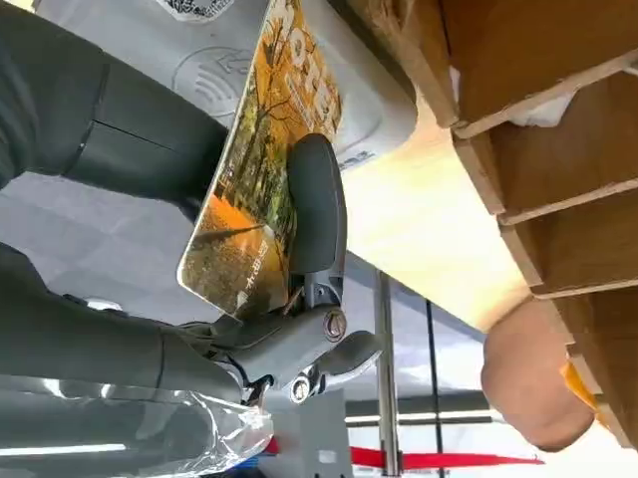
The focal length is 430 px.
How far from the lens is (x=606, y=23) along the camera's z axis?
0.271 feet

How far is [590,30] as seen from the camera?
8.4 cm

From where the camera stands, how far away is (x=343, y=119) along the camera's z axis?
6.83 inches

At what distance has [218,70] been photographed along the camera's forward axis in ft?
0.493

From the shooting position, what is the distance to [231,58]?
147mm

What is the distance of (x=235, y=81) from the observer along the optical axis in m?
0.154
